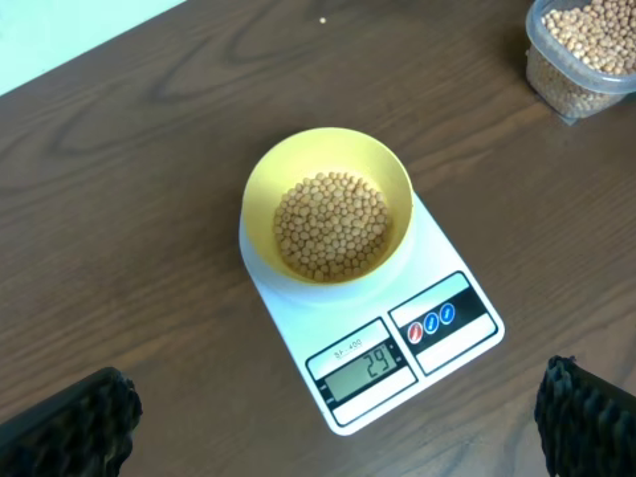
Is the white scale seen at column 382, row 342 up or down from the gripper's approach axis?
Down.
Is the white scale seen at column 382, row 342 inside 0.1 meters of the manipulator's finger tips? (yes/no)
No.
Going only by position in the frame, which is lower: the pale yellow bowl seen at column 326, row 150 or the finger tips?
The finger tips.
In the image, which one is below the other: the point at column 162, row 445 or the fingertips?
The point at column 162, row 445.
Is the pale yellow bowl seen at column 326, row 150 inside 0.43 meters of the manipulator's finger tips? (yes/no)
Yes.
